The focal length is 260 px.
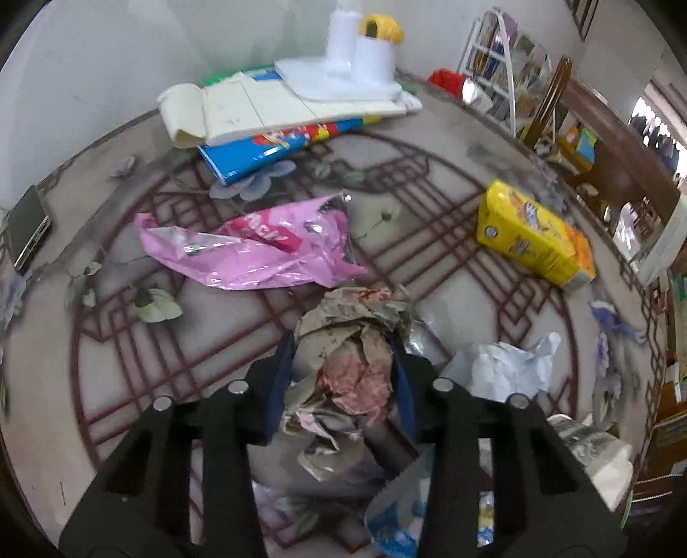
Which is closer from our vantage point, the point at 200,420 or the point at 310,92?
the point at 200,420

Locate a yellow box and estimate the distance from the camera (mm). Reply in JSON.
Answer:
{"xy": [537, 241], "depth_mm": 175}

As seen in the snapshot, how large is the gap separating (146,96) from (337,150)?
1.152 feet

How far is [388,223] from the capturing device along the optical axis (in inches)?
8.00

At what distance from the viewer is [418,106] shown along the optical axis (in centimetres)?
31.1

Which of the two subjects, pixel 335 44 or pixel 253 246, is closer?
pixel 253 246

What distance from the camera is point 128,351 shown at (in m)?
0.125

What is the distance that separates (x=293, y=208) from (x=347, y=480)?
0.149m

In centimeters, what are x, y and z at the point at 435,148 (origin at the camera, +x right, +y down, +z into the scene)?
(11.1, -14.3, 27.8)

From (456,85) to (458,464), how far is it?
3.019 feet

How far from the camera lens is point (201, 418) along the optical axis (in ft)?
0.210

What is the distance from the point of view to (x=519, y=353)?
104mm

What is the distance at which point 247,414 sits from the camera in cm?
6.8

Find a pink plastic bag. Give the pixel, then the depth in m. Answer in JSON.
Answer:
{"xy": [253, 249], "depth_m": 0.146}

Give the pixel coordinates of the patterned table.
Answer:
[107,378]

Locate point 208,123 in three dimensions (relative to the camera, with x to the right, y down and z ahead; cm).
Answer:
(-13.2, -14.4, 20.7)

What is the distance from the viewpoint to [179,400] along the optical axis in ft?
0.387

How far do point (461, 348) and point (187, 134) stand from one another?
0.895ft

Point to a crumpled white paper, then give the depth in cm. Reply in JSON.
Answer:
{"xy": [507, 369], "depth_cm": 10.1}

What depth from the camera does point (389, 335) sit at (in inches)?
4.24

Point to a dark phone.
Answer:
(26, 223)

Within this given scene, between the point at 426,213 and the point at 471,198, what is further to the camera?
the point at 471,198
